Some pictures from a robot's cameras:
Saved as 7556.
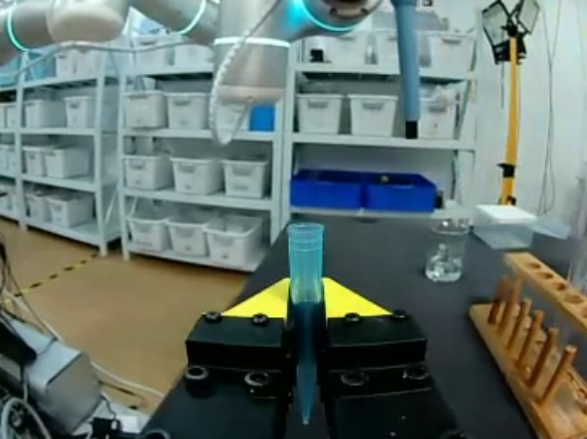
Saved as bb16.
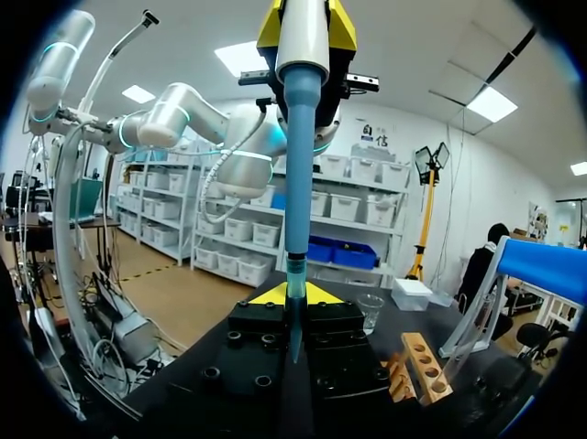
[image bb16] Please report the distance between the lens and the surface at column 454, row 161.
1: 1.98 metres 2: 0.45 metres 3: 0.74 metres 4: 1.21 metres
1: 1.98 metres

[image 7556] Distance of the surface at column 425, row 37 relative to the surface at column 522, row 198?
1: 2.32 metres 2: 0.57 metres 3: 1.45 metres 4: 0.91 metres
3: 1.45 metres

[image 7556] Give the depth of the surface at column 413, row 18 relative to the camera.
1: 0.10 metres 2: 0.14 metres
2: 0.14 metres

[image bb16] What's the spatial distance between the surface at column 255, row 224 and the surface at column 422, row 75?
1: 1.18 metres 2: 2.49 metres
2: 2.49 metres

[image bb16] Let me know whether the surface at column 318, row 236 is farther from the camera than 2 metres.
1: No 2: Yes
2: Yes

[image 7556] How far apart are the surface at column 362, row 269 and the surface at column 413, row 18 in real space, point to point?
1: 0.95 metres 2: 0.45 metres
2: 0.45 metres

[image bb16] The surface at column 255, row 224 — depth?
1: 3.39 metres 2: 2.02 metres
2: 2.02 metres

